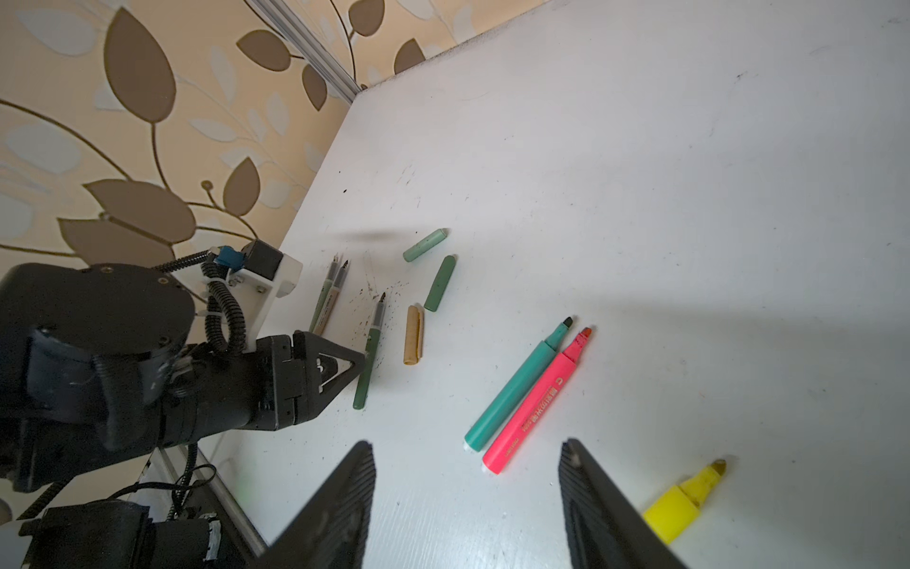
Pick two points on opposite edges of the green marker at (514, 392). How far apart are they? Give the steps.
Actual span: about 12.0 cm
Edges: (470, 447), (572, 320)
Apparent span = sqrt((572 - 470)^2 + (447 - 320)^2) = 163 px
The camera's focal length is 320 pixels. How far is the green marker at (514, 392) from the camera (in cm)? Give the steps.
Depth = focal length * actual span / apparent span = 320 * 12.0 / 163 = 23.6 cm
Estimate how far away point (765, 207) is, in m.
0.211
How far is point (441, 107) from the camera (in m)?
0.501
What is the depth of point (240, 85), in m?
0.607
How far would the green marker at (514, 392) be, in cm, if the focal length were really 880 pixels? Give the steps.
Depth = focal length * actual span / apparent span = 880 * 12.0 / 163 = 64.8 cm
